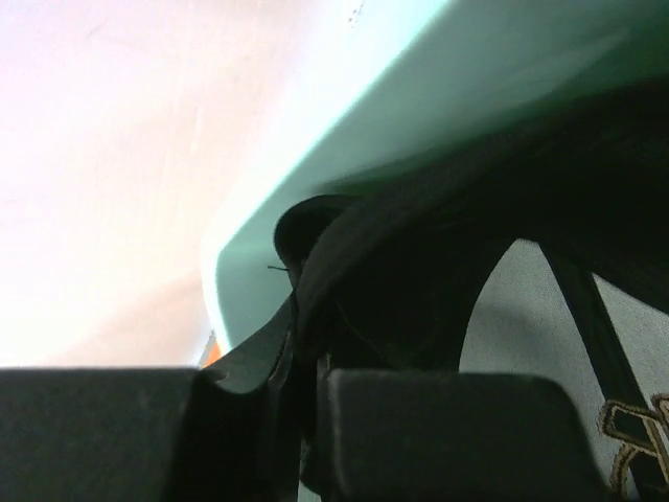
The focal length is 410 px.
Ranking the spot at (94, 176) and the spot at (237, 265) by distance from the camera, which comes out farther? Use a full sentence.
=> Of the two, the spot at (94, 176) and the spot at (237, 265), the farther is the spot at (94, 176).
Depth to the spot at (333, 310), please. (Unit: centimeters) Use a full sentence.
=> By my estimate, the spot at (333, 310) is 12.2 centimetres from the camera.
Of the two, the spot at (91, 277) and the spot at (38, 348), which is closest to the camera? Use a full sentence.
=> The nearer to the camera, of the spot at (91, 277) and the spot at (38, 348), is the spot at (91, 277).
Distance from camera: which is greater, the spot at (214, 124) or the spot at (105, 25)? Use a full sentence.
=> Checking the spot at (214, 124) against the spot at (105, 25), the farther from the camera turns out to be the spot at (214, 124).
